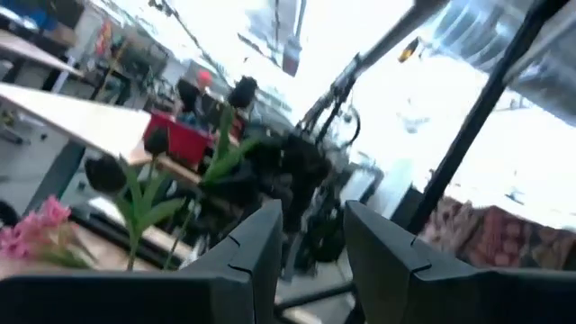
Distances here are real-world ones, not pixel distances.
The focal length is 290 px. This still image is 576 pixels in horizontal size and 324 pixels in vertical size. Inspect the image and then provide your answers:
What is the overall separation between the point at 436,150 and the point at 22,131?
5.34 metres

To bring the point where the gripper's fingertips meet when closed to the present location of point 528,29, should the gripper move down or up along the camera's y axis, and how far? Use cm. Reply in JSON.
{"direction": "up", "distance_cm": 33.8}

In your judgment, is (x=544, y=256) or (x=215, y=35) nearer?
(x=544, y=256)

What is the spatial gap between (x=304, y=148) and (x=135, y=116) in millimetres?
2532

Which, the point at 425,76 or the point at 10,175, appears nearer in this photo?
the point at 10,175

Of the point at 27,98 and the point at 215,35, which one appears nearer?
the point at 27,98

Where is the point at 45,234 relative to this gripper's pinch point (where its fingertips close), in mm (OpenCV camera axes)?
(-471, 113, 433)

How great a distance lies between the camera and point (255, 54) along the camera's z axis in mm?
5234

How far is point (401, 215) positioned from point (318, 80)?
2.77 m

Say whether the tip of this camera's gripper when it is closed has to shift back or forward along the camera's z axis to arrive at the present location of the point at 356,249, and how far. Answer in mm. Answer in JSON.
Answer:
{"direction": "back", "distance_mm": 20}

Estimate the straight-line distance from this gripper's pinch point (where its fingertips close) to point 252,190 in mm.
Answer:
325

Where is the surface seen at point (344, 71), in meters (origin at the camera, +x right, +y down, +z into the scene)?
(0.578, -0.986, 3.090)

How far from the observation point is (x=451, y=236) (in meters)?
2.99

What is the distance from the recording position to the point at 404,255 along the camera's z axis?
65 mm

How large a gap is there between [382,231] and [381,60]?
2.75 meters

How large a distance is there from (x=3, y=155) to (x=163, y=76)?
2916 millimetres

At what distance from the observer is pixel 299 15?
3.81 m

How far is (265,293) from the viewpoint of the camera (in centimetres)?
7.1

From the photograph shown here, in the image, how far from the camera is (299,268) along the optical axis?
2120mm

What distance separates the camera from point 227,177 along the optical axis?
0.41m

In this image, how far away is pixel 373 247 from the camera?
0.08 metres

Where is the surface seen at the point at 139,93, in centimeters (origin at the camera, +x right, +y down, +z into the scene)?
(-259.0, -122.3, 497.2)

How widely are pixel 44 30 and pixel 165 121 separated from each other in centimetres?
307.1

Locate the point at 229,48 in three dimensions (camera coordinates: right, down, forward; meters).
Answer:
(-1.078, -2.060, 5.149)

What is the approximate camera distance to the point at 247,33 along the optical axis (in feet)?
16.74

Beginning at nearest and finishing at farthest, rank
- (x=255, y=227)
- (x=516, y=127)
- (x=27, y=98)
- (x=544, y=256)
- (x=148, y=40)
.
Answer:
(x=255, y=227) < (x=27, y=98) < (x=544, y=256) < (x=516, y=127) < (x=148, y=40)

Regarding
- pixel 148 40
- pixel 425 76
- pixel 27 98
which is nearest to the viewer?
pixel 27 98
